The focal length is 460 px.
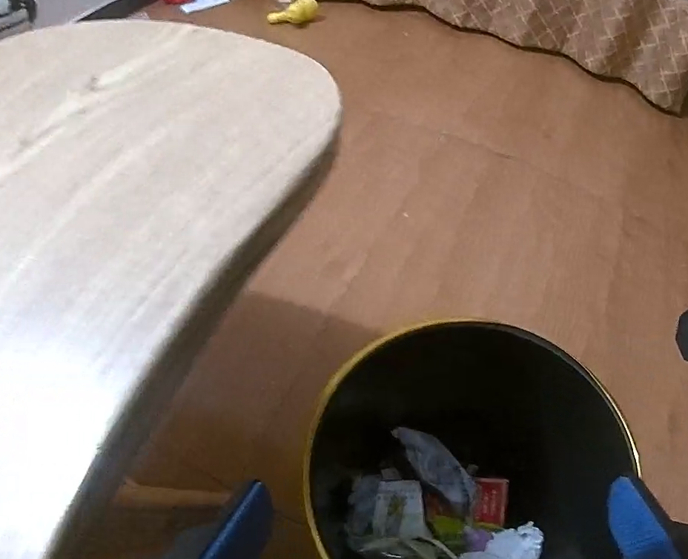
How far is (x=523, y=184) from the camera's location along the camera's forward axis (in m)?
0.845

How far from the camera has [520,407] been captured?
15.17 inches

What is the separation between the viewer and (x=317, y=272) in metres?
0.697

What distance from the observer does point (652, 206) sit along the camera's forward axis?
84.0 centimetres

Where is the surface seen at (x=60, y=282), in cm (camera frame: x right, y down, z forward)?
(-9.1, -0.3, 12.4)

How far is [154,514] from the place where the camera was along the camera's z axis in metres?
0.278

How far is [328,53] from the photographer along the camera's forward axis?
1.192m

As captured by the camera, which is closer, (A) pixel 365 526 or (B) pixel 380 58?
(A) pixel 365 526

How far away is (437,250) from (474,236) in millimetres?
78

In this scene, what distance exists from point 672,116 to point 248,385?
1.497 m

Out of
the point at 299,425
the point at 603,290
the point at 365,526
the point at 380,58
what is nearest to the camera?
the point at 365,526

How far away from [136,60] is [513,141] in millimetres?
888

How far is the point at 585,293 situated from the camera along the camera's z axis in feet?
2.224

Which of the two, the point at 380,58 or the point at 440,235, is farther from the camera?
the point at 380,58

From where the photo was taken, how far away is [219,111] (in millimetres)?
180

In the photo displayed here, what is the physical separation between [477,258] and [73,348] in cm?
67.6

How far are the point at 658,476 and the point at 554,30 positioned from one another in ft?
4.515

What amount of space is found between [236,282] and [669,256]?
0.911 meters

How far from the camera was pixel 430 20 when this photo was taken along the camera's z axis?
1407 mm

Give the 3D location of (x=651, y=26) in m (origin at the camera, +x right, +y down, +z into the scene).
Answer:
(0.891, -0.867, 1.039)

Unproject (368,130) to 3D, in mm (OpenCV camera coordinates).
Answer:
(42, -320, 938)

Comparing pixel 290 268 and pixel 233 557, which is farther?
pixel 290 268

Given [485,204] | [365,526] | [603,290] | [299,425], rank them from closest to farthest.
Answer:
[365,526], [299,425], [603,290], [485,204]
